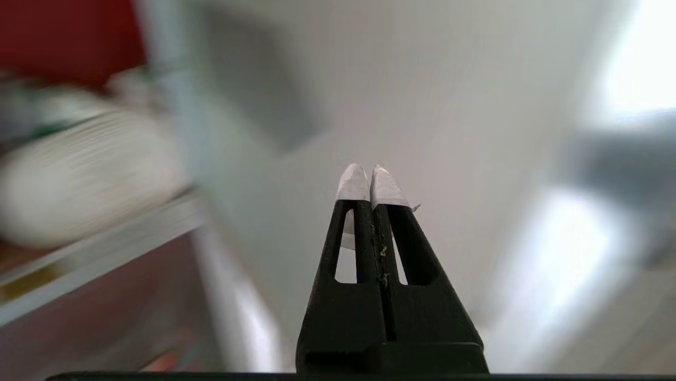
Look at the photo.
Determine whether point (19,101) or point (127,304) is closer to the camera.
1) point (127,304)
2) point (19,101)
2
depth from camera for point (17,167)
1) 49.2 centimetres
2) 18.8 centimetres
3) 30.4 centimetres
1
Camera-to-point (131,170) range?
1) 42.0 centimetres
2) 19.5 centimetres
3) 61.6 centimetres
4) 28.6 centimetres
3
Say whether point (111,183) is located less than 30 centimetres from the camera that shot this.
1) Yes
2) No
2
How far would I have to move to get from point (111,183) to point (127,304) in a straight line?
1) 12.3 centimetres
2) 5.8 centimetres
3) 26.1 centimetres
3
